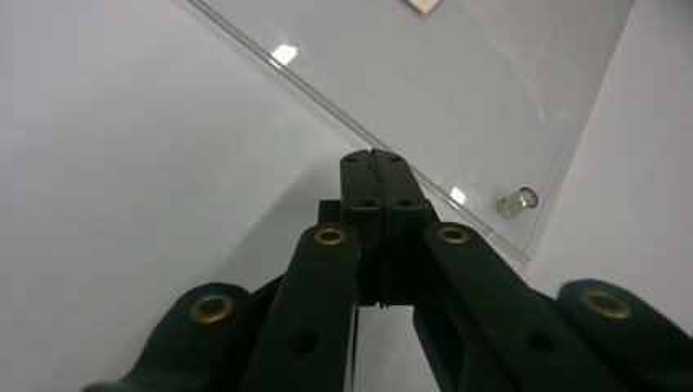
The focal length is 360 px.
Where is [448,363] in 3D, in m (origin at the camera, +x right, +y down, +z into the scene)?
(0.020, 0.033, 0.071)

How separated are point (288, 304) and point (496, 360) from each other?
3.3 centimetres

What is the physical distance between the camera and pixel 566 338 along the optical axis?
0.05 meters

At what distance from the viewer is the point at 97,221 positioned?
0.480ft

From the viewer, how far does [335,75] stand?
0.662ft

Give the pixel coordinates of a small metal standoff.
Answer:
(517,201)

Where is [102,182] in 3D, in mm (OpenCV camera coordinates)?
(-105, -6, 152)

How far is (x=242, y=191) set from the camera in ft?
0.55

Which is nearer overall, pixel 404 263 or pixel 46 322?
pixel 404 263

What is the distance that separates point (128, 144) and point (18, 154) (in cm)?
4.0

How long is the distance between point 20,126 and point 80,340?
94 millimetres

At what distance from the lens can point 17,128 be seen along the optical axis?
0.487 ft

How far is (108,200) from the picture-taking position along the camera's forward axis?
0.15 meters

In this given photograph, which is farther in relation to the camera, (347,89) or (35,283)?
(347,89)

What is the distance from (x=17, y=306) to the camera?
0.425ft

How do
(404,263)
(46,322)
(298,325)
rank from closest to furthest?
(298,325), (404,263), (46,322)

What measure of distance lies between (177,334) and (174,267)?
105mm

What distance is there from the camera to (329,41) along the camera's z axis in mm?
208
